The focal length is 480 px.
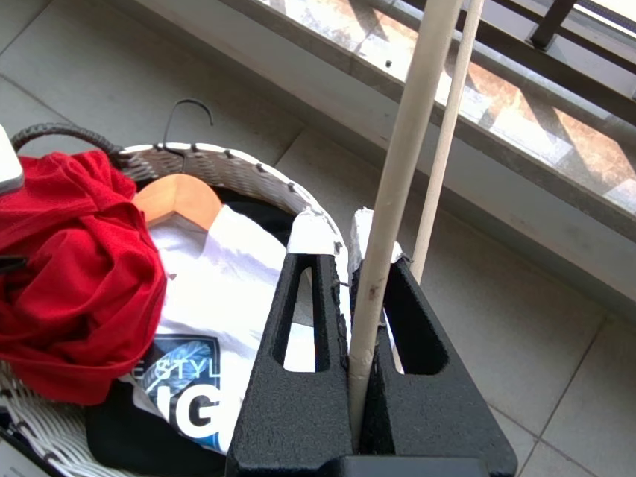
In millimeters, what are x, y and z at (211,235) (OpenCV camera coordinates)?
(-104, -3, 474)

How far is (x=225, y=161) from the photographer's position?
1.687ft

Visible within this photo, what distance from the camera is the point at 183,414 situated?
424 mm

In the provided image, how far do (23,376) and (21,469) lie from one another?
0.17 metres

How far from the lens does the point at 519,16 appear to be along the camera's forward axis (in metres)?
0.56

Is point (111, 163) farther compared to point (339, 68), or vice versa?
point (339, 68)

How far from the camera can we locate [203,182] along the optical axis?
494mm

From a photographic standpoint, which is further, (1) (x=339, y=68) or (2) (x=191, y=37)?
(2) (x=191, y=37)

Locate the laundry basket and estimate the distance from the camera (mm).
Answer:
(222, 165), 522 mm

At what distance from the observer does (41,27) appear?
953mm

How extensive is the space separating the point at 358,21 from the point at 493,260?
1.428 feet

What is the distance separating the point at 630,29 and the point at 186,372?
59.9 centimetres

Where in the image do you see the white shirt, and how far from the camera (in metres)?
(207, 294), 0.459 metres

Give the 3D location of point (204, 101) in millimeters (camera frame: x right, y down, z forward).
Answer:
(-212, -256, 904)

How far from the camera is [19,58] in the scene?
93.8 cm

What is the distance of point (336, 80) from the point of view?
0.69 meters

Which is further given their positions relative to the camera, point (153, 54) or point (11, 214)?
point (153, 54)

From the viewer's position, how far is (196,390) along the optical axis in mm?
433

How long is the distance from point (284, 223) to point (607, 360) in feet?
1.89
